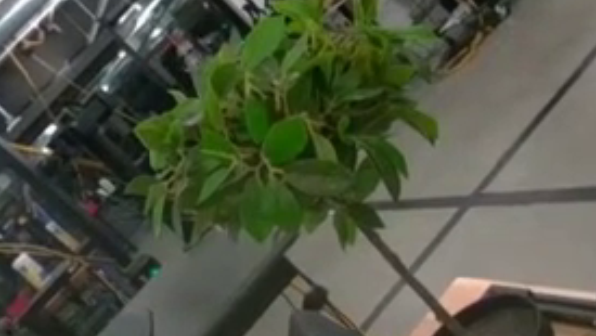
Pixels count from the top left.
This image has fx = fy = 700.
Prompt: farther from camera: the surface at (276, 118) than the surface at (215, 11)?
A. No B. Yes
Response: A. No

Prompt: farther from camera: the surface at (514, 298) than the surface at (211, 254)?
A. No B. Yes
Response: A. No

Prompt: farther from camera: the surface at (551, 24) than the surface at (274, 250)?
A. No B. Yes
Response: B. Yes

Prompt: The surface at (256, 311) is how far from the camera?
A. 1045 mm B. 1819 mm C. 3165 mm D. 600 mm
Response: A. 1045 mm

